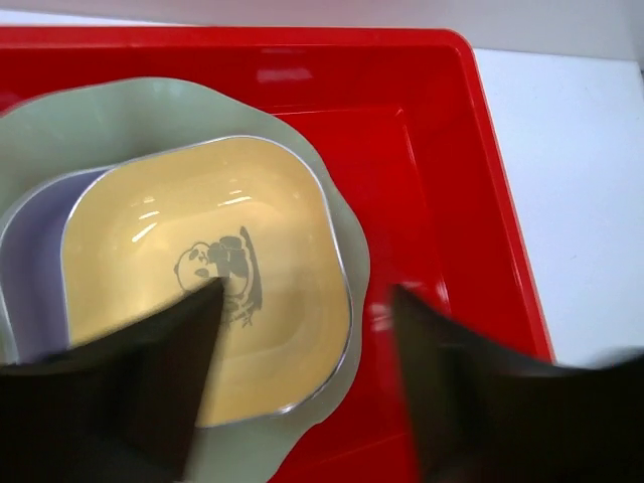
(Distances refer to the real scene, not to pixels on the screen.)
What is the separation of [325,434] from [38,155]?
0.789 feet

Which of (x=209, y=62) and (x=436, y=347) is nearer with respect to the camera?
(x=436, y=347)

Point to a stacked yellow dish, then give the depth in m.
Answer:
[273, 215], 0.219 m

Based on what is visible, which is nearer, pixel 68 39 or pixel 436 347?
pixel 436 347

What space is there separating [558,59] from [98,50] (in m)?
0.421

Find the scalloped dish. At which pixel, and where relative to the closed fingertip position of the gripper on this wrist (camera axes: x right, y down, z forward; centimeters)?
[152,112], offset (-8.8, -9.1, 6.9)

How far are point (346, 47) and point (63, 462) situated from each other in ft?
0.822

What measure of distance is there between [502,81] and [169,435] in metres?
0.405

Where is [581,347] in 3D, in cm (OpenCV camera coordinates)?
(22.9, 9.1, 34.6)

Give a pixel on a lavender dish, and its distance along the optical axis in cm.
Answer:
(30, 273), 20.3 cm

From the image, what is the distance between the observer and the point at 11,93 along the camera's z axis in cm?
21.6

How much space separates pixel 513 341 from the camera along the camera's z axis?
10.18 inches

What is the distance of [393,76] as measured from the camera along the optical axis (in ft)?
0.953

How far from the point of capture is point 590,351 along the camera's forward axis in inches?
13.69

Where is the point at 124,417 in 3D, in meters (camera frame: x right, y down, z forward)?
(-0.038, 0.033, 0.076)

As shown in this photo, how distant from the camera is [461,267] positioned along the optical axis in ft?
0.968

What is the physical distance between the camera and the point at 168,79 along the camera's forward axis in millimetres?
218

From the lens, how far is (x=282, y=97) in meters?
0.284

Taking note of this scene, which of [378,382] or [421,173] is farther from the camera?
[421,173]

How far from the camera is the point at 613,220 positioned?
15.09 inches
